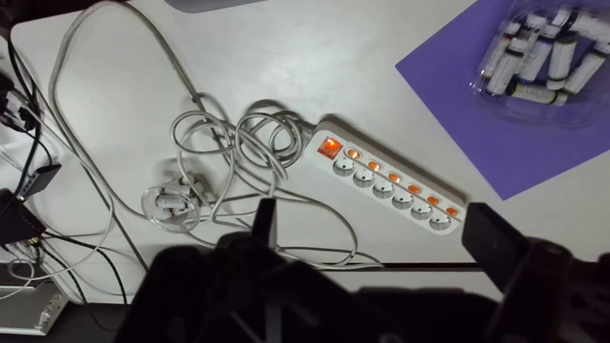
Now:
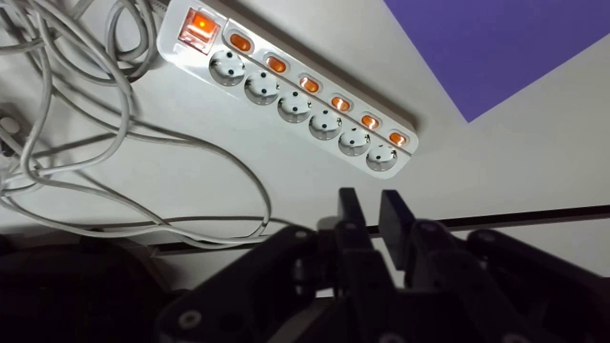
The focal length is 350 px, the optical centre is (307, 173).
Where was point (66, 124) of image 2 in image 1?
[232, 187]
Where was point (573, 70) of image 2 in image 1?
[580, 172]
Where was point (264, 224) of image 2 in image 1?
[351, 255]
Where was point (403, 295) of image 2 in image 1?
on the gripper
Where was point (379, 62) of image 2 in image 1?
[441, 161]
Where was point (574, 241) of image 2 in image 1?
hidden
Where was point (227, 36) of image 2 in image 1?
[346, 150]
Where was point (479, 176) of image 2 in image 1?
hidden
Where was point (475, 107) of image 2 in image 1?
[509, 190]
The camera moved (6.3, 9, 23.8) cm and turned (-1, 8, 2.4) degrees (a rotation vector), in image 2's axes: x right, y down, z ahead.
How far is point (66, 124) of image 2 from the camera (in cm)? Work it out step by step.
In image 1: (232, 187)
Lens distortion: small
Corrected for the turn = (232, 187) rotated by (1, -8, -2.4) degrees = (180, 186)
Parallax in x = 180 - 66 = 114 px
Pixels from centre = 180 - 307 = -127 px
Depth = (focal length · move right - pixels from centre · move ahead) / parallax = (350 · 6.3 - (-127) · 23.8) / 114 = (2205 - (-3022.6)) / 114 = 5227.6 / 114 = 45.9 cm
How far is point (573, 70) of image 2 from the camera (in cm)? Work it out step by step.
In image 1: (580, 172)
Lens distortion: small
Corrected for the turn = (580, 172) rotated by (1, -8, -2.4) degrees = (508, 157)
Parallax in y = 157 - 70 = 87 px
Pixels from centre = 157 - 173 = -16 px
Depth = (focal length · move down - pixels from centre · move ahead) / parallax = (350 · 9 - (-16) · 23.8) / 87 = (3150 - (-380.8)) / 87 = 3530.8 / 87 = 40.6 cm
